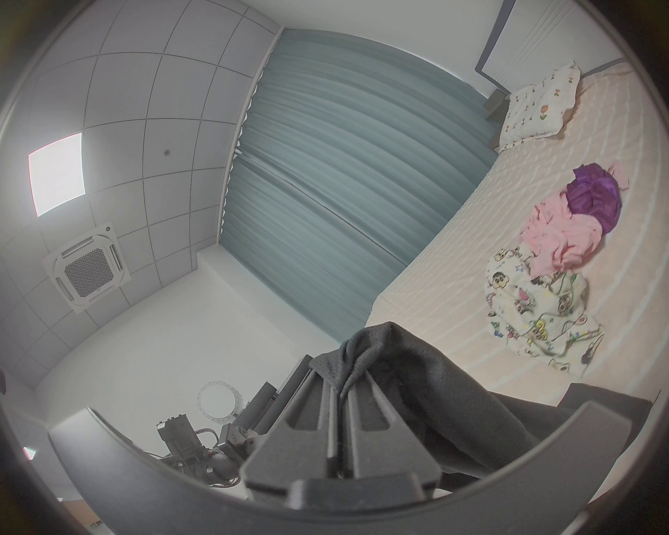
**Looking at this photo, what's the depth of pixel (387,190)? (Unit: m)**
1.55 m.

**Looking at this photo, what's the depth of pixel (401,110)? (Unit: m)**
1.18 m.

**Looking at this photo, what's the depth of pixel (334,258)? (Unit: m)**
2.11 m.

